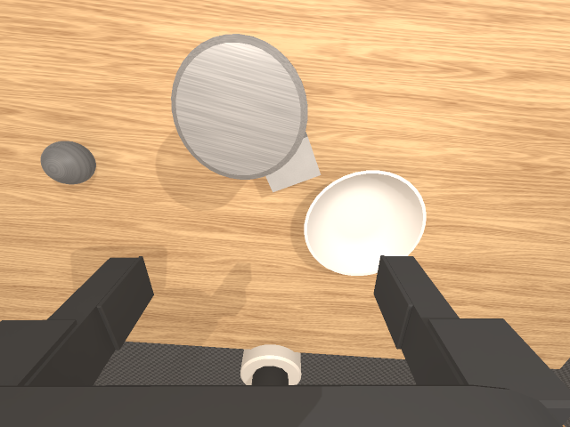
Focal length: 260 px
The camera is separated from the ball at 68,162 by 22.9 centimeters.
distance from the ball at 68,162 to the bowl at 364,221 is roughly 28.7 centimeters
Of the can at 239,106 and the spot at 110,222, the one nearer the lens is the can at 239,106.
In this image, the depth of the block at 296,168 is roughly 23.8 centimeters.
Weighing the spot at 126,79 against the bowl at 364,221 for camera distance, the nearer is the spot at 126,79.
